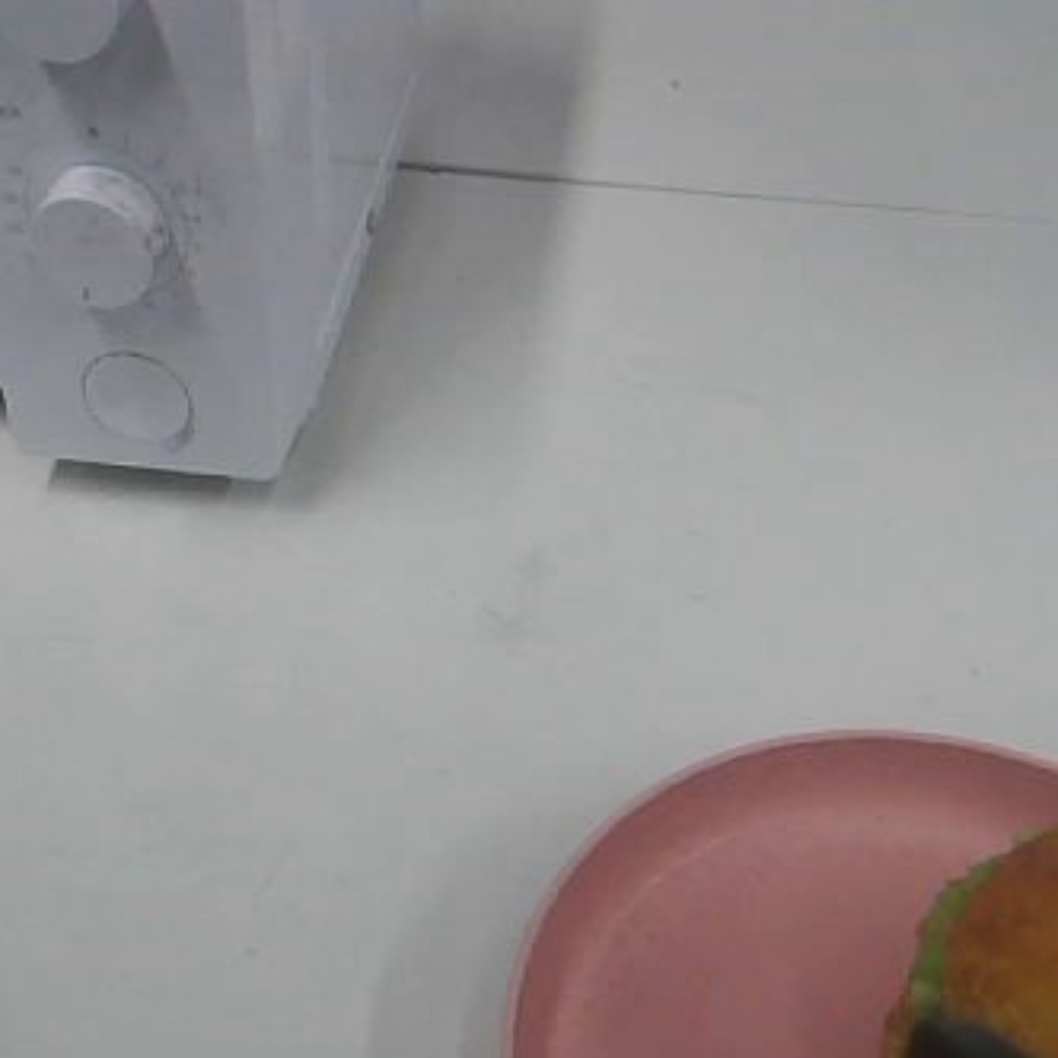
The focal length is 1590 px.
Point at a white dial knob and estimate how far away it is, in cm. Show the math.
Pixel: (97, 224)
Edge pixels: (66, 294), (131, 180)
Size in pixels = sqrt((131 - 66)**2 + (294 - 180)**2) = 131 px
Actual size ~ 3.8 cm
Distance = focal length * actual size / size in pixels = 1590 * 3.8 / 131 = 46.1 cm
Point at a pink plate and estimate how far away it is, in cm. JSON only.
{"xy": [715, 970], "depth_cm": 40.5}
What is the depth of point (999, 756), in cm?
43.4
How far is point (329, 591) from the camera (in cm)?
51.5
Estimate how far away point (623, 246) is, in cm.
65.1
